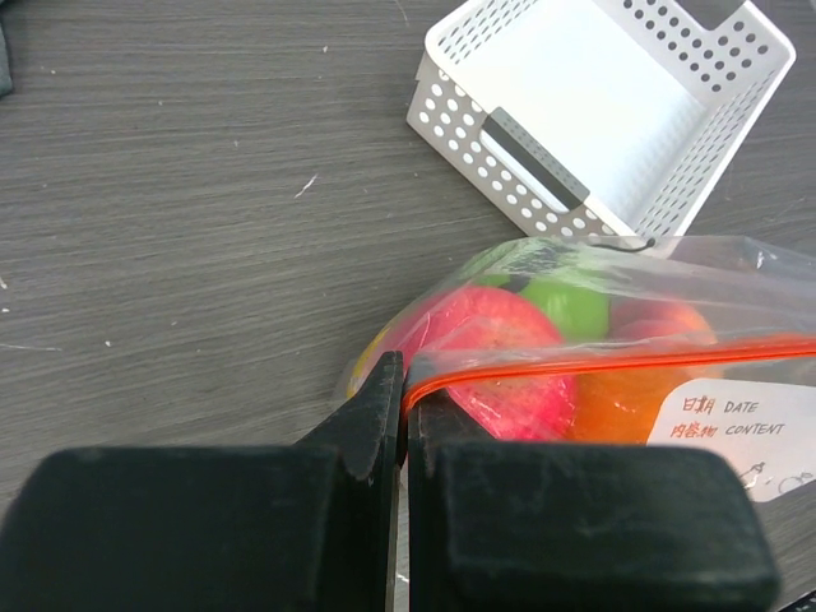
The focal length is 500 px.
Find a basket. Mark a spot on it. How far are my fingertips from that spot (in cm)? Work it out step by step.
Where the fingertips would meet: pixel (400, 365), depth ≈ 14.9 cm
Basket: pixel (596, 115), depth ≈ 44.4 cm
Forward = object depth - fingertip depth = 44.4 - 14.9 = 29.5 cm
Right of the fingertips ≈ 17.0 cm
Down from the fingertips ≈ -19.0 cm
Distance = √(forward² + right² + down²) = √(29.5² + 17.0² + (-19.0)²) = 39.0 cm
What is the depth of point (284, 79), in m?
0.37
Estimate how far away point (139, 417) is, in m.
0.28
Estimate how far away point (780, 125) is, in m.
0.53
